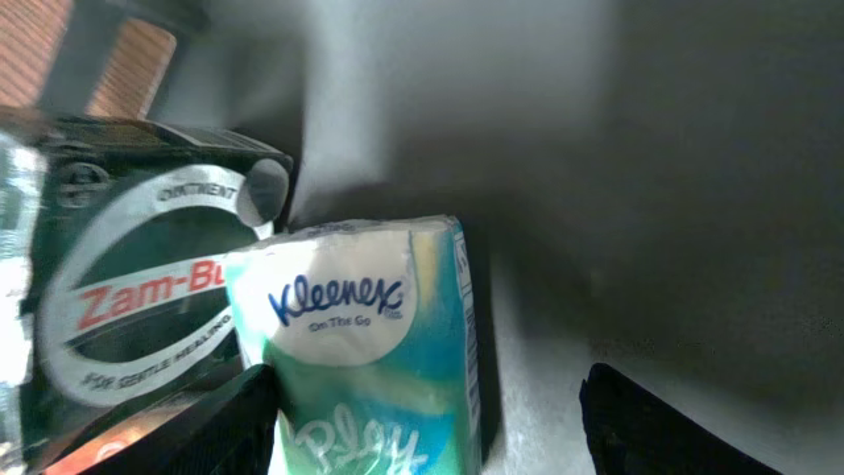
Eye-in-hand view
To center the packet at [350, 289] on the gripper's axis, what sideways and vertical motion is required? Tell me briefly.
Shift 13 mm to the left and 27 mm up.
